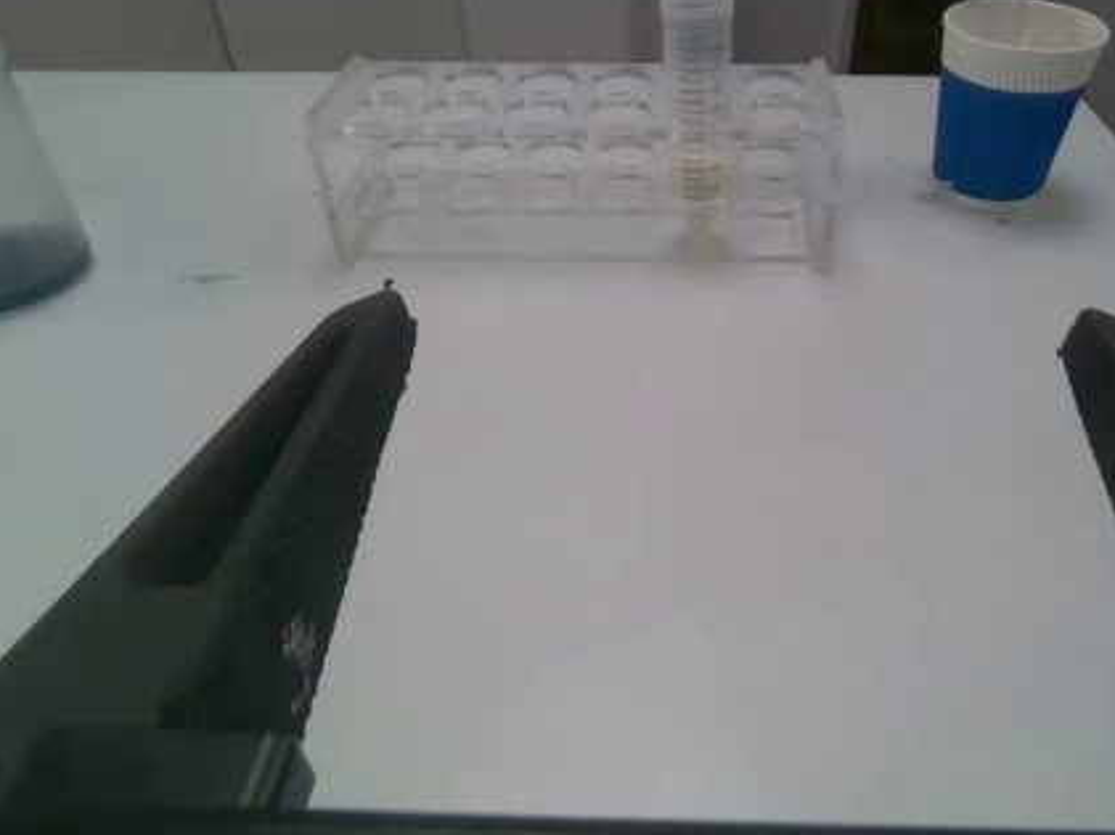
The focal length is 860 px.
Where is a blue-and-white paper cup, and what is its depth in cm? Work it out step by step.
Location: (1023, 25)
Edge pixels: (1014, 201), (1028, 0)
Apparent size = sqrt((1028 - 1014)**2 + (201 - 0)**2) = 201 px
True size ~ 10.1 cm
Distance from the camera = focal length * true size / apparent size = 860 * 10.1 / 201 = 43.2 cm
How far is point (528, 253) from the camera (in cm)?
42.1
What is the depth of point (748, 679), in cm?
25.3
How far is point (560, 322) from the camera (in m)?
0.382
